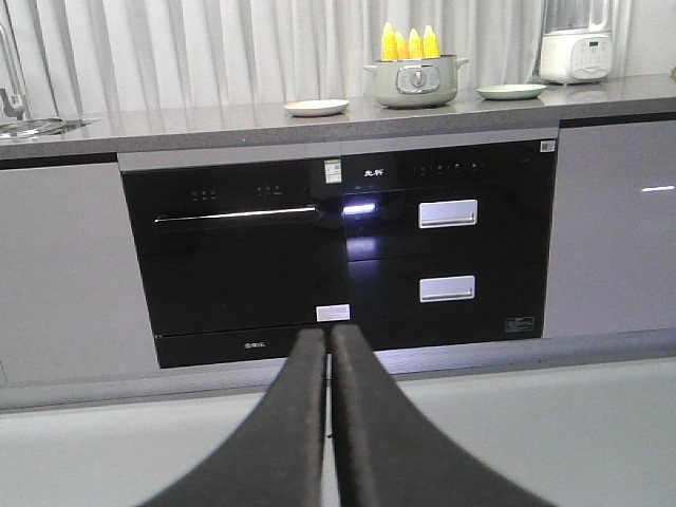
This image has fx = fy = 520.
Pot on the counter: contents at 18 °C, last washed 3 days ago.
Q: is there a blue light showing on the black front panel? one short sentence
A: Yes, there's a blue glow on the black front panel.
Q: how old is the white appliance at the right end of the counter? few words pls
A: Can't tell from a photo.
Q: What's the spatial distance between point x=433, y=120 and point x=74, y=463 (feet)?
A: In the real scene, point x=433, y=120 and point x=74, y=463 are separated by 4.3 feet, point to point.
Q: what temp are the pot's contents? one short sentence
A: The pot's contents are at 18 °C.
Q: distance from camera to point x=187, y=209 (feet)?
A: In this image, the depth of point x=187, y=209 is roughly 4.7 feet.
Q: Need the closer of point x=267, y=466 and point x=343, y=421 to the camera.
A: Comparing how far point x=267, y=466 and point x=343, y=421 are from the camera, the nearer is point x=267, y=466.
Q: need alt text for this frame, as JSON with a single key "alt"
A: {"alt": "Kitchen counter with a pot, plates and a white appliance on top, above grey cabinets and black built-in panels"}
Q: What distance separates the white plate seen at x=315, y=106 from the camera (feet)?
A: The z-distance from the camera to the white plate seen at x=315, y=106 is 5.3 feet.
